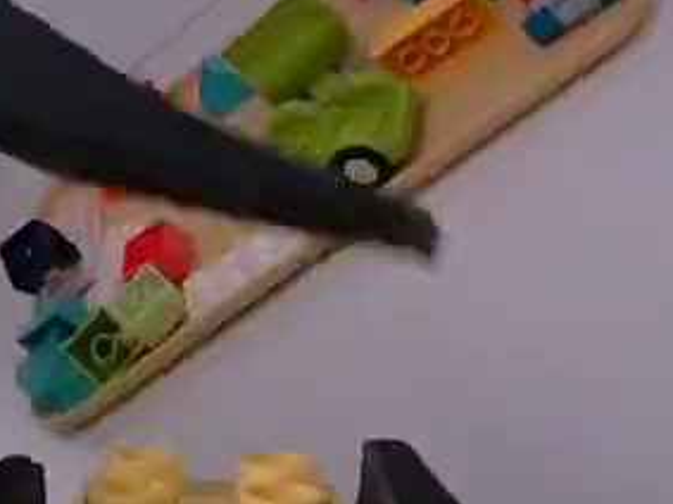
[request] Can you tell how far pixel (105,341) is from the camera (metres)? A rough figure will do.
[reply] 0.48m
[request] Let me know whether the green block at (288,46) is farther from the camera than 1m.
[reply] no
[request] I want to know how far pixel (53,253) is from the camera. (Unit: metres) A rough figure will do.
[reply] 0.54m
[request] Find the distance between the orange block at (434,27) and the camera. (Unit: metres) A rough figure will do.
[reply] 0.49m
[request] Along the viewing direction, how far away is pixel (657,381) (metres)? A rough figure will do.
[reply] 0.32m
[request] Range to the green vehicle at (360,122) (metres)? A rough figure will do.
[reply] 0.46m
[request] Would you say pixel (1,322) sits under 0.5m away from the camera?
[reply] no
